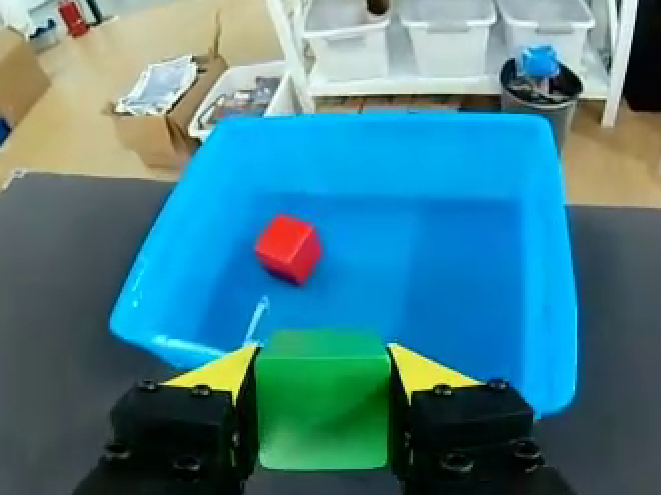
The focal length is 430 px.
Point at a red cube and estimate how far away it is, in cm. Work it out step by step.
Position in the image: (289, 247)
Endpoints: (276, 276), (304, 220)
Span in pixels = √((304 - 276)² + (276 - 220)²) = 63 px
Real span ≈ 3.9 cm
Depth = focal length · real span / span in pixels = 430 · 3.9 / 63 = 26.6 cm
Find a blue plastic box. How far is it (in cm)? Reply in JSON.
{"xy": [425, 233], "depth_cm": 27.4}
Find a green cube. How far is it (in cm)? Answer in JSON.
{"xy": [321, 413], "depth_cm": 9.6}
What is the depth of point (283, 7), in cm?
125.1
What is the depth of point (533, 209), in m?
0.230
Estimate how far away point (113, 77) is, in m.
2.304
